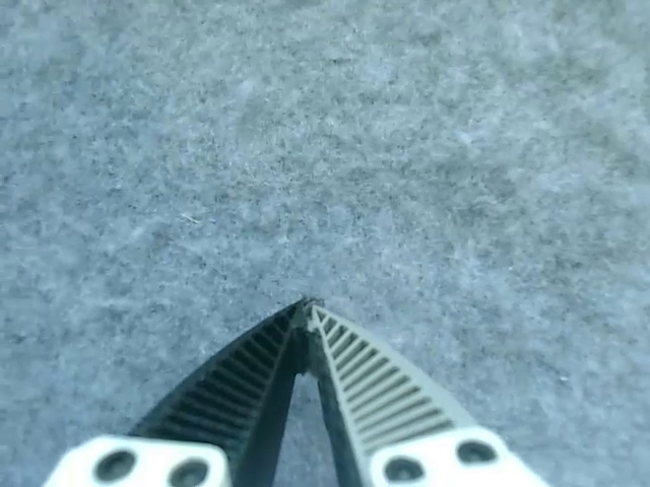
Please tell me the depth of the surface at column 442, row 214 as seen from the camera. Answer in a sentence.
I'd say 13.8 cm.
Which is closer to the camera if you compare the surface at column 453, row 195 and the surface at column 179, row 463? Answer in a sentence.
It's the surface at column 179, row 463.
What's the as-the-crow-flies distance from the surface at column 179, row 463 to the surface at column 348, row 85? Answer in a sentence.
I'd say 11.6 cm.
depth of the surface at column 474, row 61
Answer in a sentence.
I'd say 14.1 cm.
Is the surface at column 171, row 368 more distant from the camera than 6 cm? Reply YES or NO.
YES
